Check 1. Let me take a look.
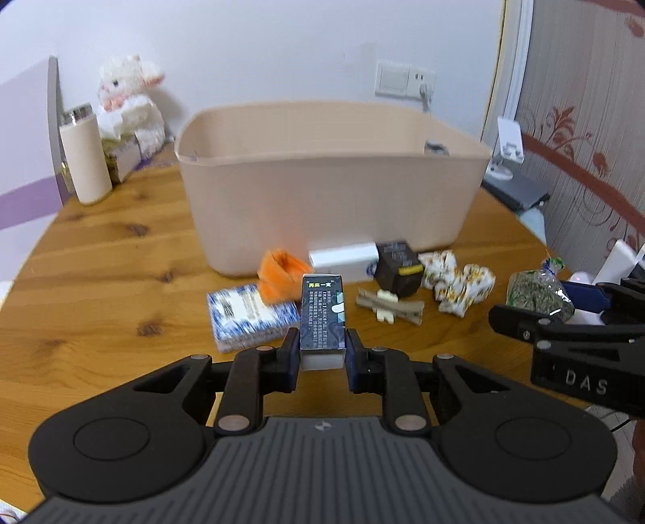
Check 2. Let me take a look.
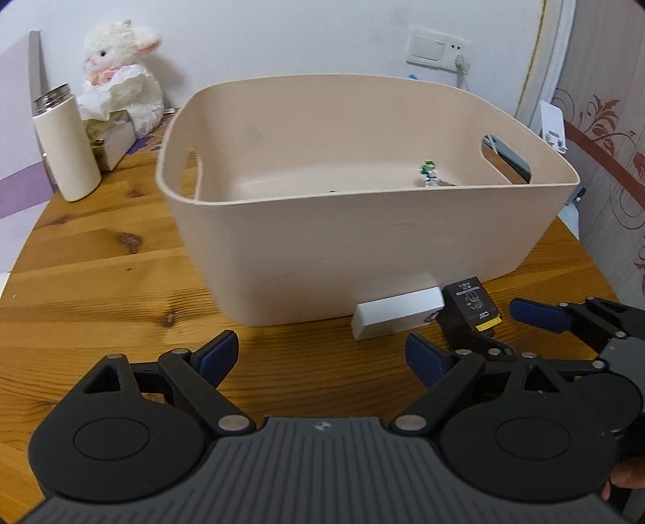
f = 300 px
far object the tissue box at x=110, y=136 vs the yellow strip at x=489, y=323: the tissue box
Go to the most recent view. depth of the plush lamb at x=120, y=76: 328 mm
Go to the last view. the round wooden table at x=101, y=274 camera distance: 227 mm
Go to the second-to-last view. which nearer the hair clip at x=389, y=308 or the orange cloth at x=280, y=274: the orange cloth
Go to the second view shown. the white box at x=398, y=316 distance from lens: 186 mm
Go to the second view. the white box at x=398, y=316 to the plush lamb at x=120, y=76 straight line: 515 mm
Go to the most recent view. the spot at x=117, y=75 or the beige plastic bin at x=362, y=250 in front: the beige plastic bin at x=362, y=250
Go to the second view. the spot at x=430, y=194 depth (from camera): 125 mm
